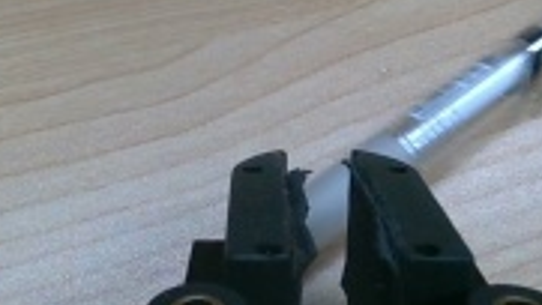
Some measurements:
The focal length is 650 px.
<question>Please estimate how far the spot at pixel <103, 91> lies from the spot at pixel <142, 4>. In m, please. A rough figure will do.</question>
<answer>0.03</answer>
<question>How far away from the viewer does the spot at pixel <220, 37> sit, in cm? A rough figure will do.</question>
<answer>15</answer>
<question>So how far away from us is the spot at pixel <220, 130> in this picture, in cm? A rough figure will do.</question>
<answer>14</answer>
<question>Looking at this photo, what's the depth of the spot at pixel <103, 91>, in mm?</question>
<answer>144</answer>
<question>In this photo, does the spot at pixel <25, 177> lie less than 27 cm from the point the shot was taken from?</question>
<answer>Yes.</answer>
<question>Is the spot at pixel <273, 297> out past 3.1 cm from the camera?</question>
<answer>Yes.</answer>
